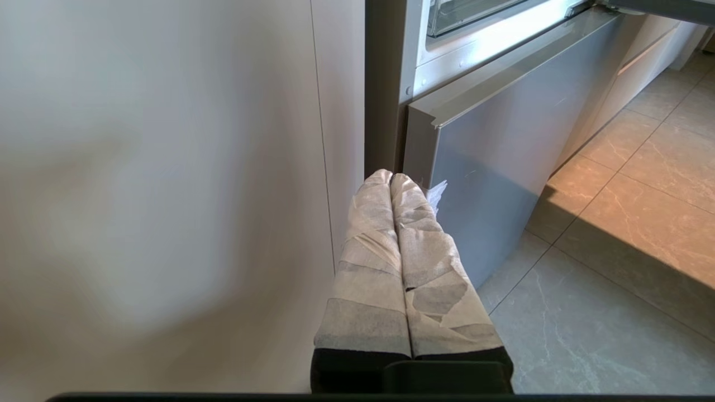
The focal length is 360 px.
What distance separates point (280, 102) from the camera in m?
0.348

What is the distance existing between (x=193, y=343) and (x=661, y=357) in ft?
4.042

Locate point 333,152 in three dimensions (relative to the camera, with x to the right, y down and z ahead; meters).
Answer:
(-0.026, -0.065, 0.442)

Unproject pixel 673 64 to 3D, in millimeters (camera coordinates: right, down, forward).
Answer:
(1982, -878, 2239)

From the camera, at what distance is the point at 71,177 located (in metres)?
0.258

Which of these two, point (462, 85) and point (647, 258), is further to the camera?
point (647, 258)

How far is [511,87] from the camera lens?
0.506 meters

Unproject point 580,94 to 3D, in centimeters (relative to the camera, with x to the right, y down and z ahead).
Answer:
(48.4, -24.1, 77.5)

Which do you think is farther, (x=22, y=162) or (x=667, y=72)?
(x=667, y=72)

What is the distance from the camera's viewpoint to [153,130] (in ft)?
0.917

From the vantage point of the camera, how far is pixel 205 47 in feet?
0.897

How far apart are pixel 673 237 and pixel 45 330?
1.741 metres

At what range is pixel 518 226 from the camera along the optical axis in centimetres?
105.3

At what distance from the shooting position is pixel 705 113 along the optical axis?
1877 millimetres

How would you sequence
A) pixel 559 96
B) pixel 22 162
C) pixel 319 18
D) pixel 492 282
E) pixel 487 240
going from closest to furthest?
pixel 22 162 < pixel 319 18 < pixel 559 96 < pixel 487 240 < pixel 492 282

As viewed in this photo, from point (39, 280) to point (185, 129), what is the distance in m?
0.160

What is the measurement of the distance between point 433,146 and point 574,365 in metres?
0.925

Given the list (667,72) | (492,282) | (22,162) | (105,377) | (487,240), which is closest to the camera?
(22,162)

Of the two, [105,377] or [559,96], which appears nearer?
[105,377]

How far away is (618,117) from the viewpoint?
1.856 metres

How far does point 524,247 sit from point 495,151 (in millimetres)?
834

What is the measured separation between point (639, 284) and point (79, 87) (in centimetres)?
149.5

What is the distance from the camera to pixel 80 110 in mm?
240
